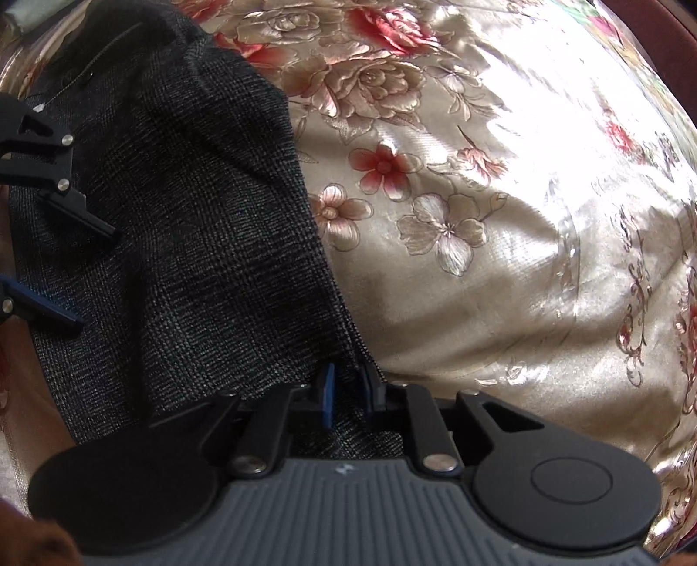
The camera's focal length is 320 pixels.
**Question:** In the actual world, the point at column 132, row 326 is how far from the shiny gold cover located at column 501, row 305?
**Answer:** ~20.2 cm

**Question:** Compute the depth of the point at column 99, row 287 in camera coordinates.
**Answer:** ~14.6 cm

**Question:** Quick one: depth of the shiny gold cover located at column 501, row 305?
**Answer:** ~17.2 cm

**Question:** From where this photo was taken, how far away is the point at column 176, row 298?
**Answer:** ~14.4 cm

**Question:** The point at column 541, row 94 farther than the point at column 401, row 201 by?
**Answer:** ~5.5 cm

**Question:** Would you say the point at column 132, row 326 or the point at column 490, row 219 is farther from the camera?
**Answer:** the point at column 490, row 219

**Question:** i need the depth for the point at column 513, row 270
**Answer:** ~18.0 cm

